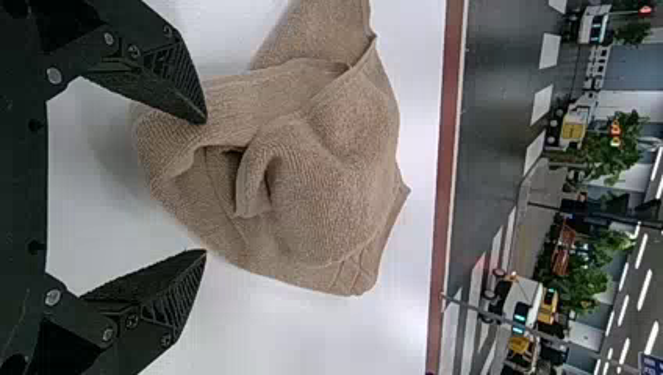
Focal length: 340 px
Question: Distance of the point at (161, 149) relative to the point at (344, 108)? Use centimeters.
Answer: 12.2 centimeters.

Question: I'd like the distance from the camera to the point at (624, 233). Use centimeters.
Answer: 949.7 centimeters.

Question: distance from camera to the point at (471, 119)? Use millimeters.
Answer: 3251 millimeters.

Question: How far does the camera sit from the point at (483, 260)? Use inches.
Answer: 185.5 inches.

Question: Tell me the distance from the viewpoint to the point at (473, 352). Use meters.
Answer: 5.125 meters.

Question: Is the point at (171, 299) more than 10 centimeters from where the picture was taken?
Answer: Yep.

